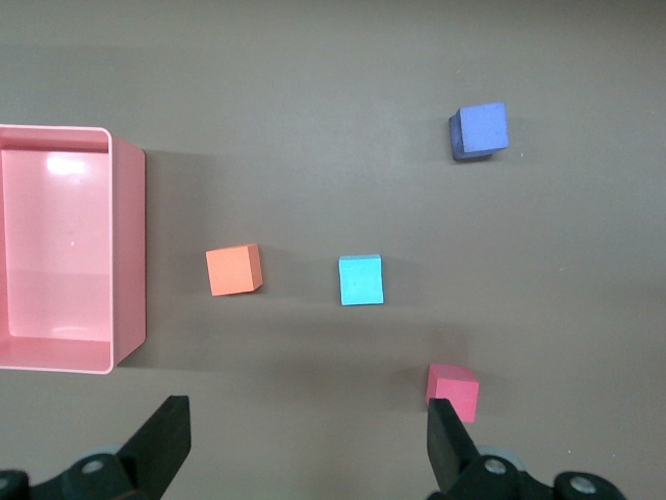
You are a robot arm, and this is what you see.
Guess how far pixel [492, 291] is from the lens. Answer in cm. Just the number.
60.3
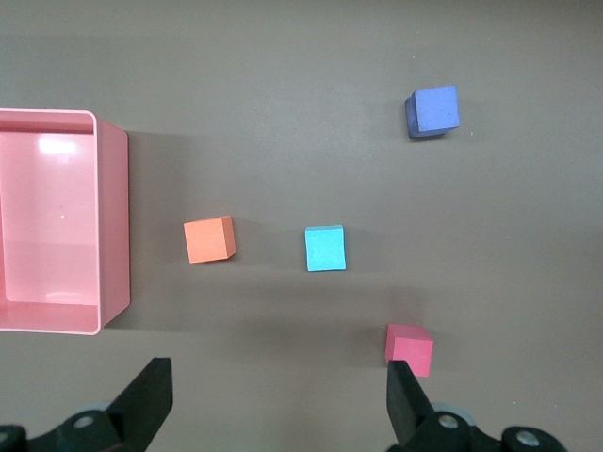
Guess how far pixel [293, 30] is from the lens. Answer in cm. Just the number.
57.2
